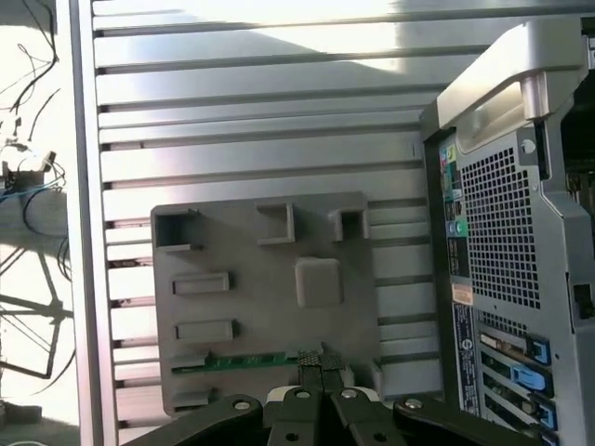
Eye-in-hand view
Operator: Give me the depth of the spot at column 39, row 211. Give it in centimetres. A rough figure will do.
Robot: 118 cm
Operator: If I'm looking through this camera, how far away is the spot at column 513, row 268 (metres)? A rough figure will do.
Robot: 0.26 m
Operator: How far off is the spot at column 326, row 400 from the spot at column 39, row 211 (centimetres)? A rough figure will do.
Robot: 136 cm
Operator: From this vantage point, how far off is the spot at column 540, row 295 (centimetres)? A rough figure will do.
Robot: 23 cm
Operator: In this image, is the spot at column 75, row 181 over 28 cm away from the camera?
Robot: yes
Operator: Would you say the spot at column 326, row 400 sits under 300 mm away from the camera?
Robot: yes
